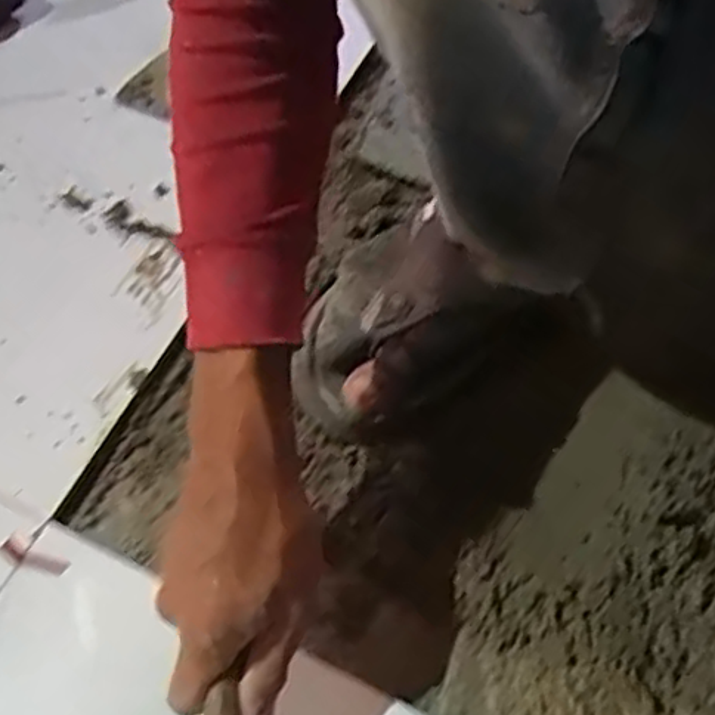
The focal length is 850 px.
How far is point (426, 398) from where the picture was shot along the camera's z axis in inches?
21.07

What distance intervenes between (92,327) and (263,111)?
252 mm

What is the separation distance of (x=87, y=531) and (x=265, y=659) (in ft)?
0.541

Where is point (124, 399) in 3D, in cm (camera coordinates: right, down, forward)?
(-15.2, 2.8, 54.3)

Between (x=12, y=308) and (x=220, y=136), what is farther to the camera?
(x=12, y=308)

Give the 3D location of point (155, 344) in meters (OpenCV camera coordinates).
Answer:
(-0.136, -0.008, 0.564)

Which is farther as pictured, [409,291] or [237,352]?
[409,291]

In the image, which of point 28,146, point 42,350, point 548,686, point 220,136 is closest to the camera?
point 220,136

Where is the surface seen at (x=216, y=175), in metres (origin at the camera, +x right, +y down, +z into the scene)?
(-0.064, -0.082, 0.383)

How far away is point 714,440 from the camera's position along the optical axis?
20.70 inches

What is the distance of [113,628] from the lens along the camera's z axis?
1.546 ft

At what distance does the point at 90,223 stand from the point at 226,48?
286 millimetres

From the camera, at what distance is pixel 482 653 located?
0.459 meters

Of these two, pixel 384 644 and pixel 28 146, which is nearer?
pixel 384 644

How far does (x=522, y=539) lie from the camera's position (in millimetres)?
489

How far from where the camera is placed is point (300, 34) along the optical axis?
15.61 inches

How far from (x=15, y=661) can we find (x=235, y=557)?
17.1 cm

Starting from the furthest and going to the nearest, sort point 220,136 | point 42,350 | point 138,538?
point 42,350
point 138,538
point 220,136

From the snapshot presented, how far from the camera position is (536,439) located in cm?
56.5

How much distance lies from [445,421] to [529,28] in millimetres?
307

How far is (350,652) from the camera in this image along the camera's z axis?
476 mm

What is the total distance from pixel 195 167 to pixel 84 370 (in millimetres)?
217

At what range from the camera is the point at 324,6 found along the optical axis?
411mm
